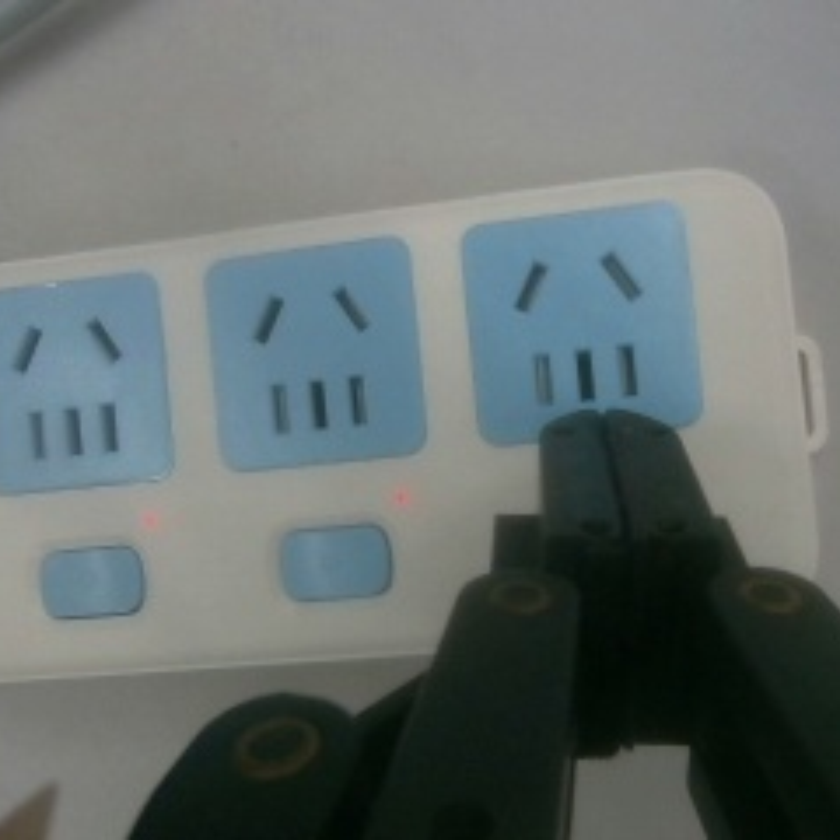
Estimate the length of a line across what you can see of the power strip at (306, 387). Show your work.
Physical span ≈ 6.9 cm
Edges: (285, 225), (343, 655)
Span in the image = sqrt((343 - 285)^2 + (655 - 225)^2) = 434 px
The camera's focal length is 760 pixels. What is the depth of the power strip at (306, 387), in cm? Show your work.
Depth = focal length * physical span / span in the image = 760 * 6.9 / 434 = 12.1 cm
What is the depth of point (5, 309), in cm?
12.5
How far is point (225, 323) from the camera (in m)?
0.12
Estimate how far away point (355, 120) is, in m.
0.15
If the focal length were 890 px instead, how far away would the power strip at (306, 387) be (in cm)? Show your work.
Depth = focal length * physical span / span in the image = 890 * 6.9 / 434 = 14.1 cm
